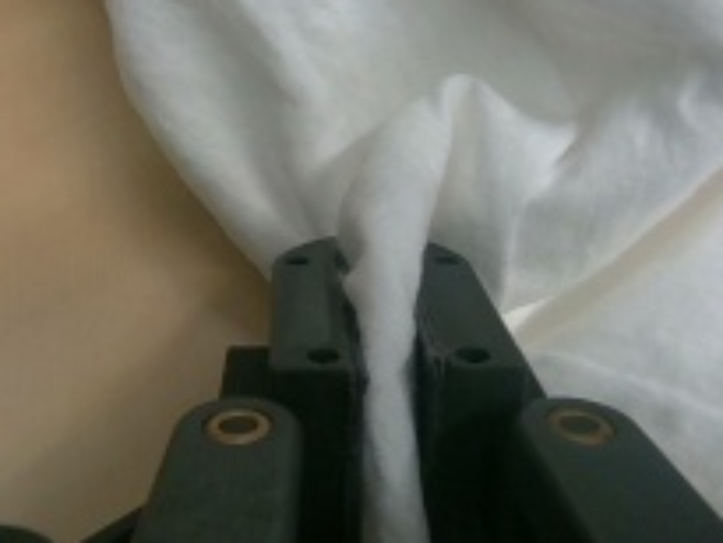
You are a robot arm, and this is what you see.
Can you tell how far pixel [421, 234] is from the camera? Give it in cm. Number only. 9.7
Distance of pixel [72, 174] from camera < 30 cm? yep
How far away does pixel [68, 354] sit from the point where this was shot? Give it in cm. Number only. 10.8
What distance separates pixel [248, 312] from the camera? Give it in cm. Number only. 11.3
